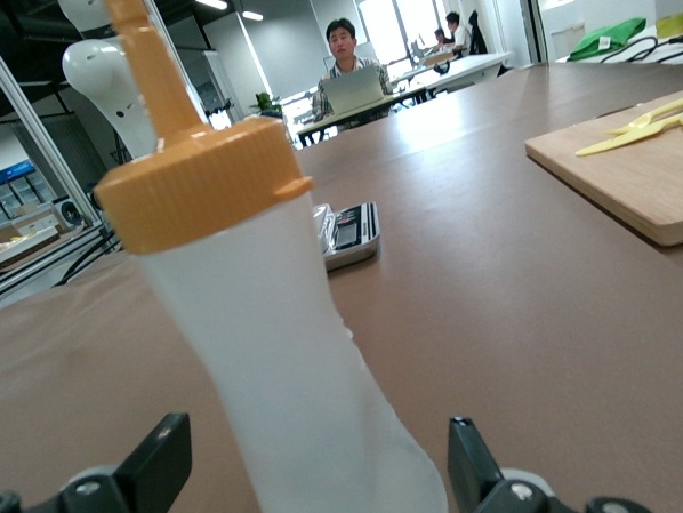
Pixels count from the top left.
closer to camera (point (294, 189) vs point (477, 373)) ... point (294, 189)
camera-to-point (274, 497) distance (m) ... 0.14
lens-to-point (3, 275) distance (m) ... 1.42
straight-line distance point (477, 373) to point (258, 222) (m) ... 0.17
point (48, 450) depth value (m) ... 0.32
